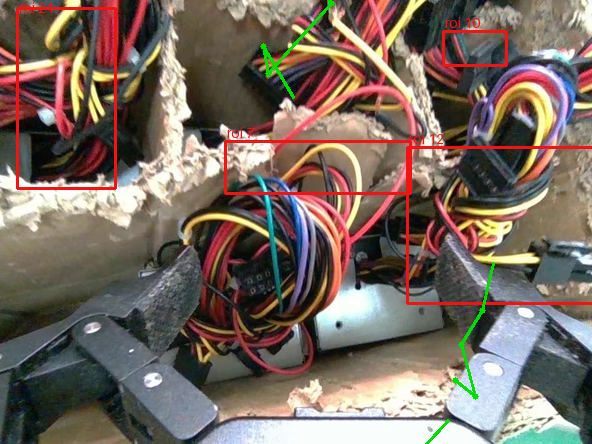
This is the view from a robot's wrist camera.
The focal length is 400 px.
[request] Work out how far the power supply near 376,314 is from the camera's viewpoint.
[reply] In this image, the depth of the power supply near 376,314 is roughly 23.9 centimetres.
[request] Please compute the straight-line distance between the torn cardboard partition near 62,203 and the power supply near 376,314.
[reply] The actual distance between the torn cardboard partition near 62,203 and the power supply near 376,314 is close to 18.0 centimetres.
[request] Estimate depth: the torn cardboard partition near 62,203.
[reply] The distance from the camera to the torn cardboard partition near 62,203 is 11.5 centimetres.
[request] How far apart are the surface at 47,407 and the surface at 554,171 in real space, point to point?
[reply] The actual distance between the surface at 47,407 and the surface at 554,171 is close to 21.7 centimetres.
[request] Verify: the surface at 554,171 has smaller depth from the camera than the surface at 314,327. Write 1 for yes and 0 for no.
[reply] 1
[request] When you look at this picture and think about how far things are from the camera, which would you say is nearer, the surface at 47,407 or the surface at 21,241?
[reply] Between the surface at 47,407 and the surface at 21,241, the lens is nearest to the surface at 47,407.
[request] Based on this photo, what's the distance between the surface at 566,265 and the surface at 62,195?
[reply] Straight-line distance, the surface at 566,265 to the surface at 62,195: 15.8 centimetres.
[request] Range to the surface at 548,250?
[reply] The z-distance from the camera to the surface at 548,250 is 12.9 centimetres.
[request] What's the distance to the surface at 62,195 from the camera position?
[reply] The estimated depth of the surface at 62,195 from the camera is 11.5 centimetres.
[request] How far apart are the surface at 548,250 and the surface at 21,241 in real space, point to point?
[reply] A straight line from the surface at 548,250 to the surface at 21,241 would be 16.9 centimetres long.
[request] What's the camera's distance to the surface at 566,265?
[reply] Measured from the camera, the surface at 566,265 is 13.2 centimetres away.
